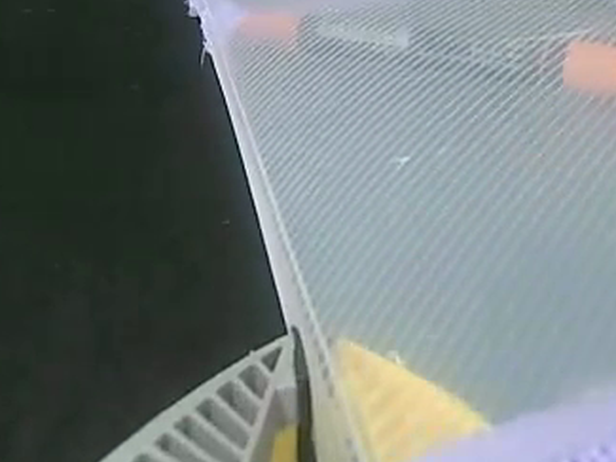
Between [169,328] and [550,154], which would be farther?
[169,328]

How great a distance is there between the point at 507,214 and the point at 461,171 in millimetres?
16

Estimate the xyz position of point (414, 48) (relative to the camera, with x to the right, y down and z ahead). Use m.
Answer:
(0.028, -0.049, 0.227)

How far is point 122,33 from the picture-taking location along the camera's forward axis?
26.2 centimetres

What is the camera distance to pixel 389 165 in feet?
0.650

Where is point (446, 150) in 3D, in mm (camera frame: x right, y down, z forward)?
(33, -19, 202)

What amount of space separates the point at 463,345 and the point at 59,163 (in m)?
0.146

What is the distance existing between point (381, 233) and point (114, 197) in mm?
106

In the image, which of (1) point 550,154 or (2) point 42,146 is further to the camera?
(2) point 42,146

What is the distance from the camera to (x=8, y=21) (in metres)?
0.262

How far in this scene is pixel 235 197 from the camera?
10.25 inches

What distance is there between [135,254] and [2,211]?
39mm

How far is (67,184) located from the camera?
25.9 cm

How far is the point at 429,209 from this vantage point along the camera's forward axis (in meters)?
0.188

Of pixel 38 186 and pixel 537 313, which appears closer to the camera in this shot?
pixel 537 313

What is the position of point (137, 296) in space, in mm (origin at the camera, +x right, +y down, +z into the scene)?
(-49, 19, 260)

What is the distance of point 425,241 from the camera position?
7.12 inches

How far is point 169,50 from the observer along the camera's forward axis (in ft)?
0.860

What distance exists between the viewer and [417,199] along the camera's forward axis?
190 mm

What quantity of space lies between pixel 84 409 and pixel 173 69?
103mm

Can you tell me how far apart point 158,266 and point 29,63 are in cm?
6.9
